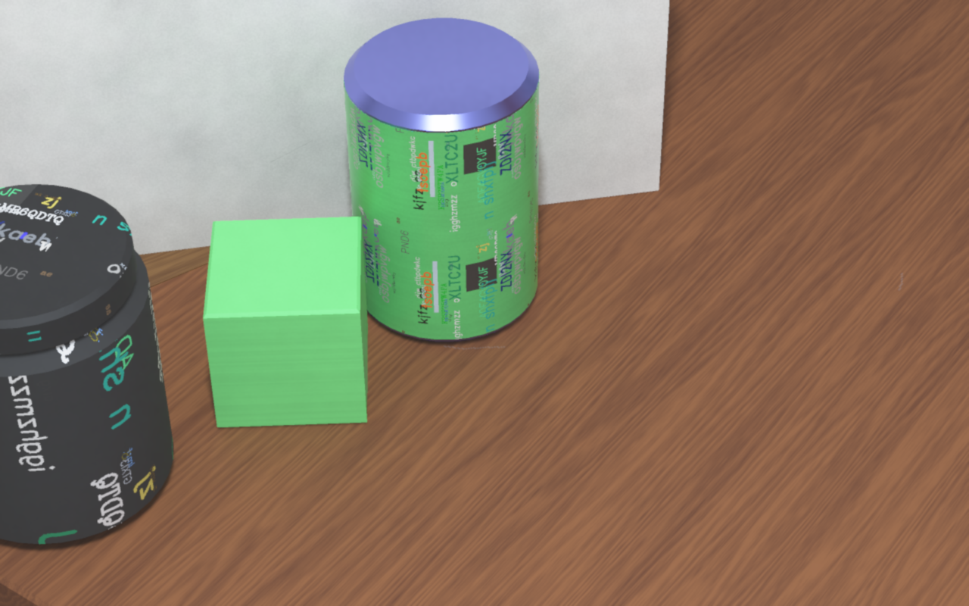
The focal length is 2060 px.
What's the distance to the can at x=445, y=176 from the camera position?
(A) 76.3 centimeters
(B) 215.7 centimeters
(C) 128.3 centimeters
(A) 76.3 centimeters
If you measured straight from the block at x=287, y=322 to the can at x=445, y=176 with a ruler, what would you get?
(A) 8.0 centimeters
(B) 3.5 centimeters
(C) 5.3 centimeters
(D) 12.0 centimeters
(A) 8.0 centimeters
The block at x=287, y=322 — depth?
(A) 151.7 centimeters
(B) 306.3 centimeters
(C) 75.1 centimeters
(D) 618.5 centimeters
(C) 75.1 centimeters
Looking at this photo, what's the depth of pixel x=319, y=457?
(A) 148.5 centimeters
(B) 40.2 centimeters
(C) 20.9 centimeters
(D) 77.3 centimeters
(D) 77.3 centimeters
What depth does the camera see pixel x=452, y=524 at?
(A) 74.5 centimeters
(B) 117.6 centimeters
(A) 74.5 centimeters
camera to pixel x=423, y=535 distance pls
(A) 115.8 centimeters
(B) 180.9 centimeters
(C) 74.1 centimeters
(C) 74.1 centimeters
Pixel x=529, y=563 to pixel x=239, y=368, how far?
(A) 7.2 centimeters
(B) 24.0 centimeters
(C) 13.1 centimeters
(C) 13.1 centimeters
How far does pixel x=529, y=563 lie from the point of view of this shot?
(A) 35.3 centimeters
(B) 73.0 centimeters
(C) 17.0 centimeters
(B) 73.0 centimeters
